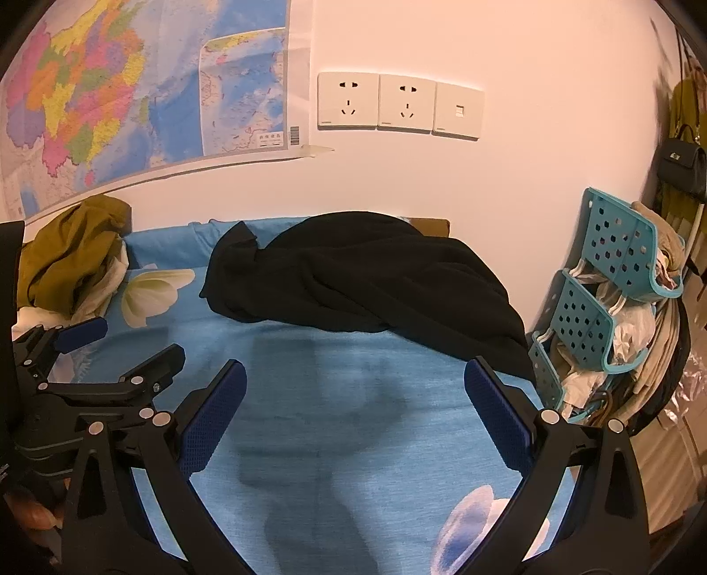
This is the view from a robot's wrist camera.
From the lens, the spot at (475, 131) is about 35.3 cm away.
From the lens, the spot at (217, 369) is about 23.3 cm away.
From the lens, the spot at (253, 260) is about 31.7 cm away.
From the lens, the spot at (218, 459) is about 15.8 cm away.
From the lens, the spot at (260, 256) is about 32.9 cm away.
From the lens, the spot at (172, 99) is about 28.1 cm away.
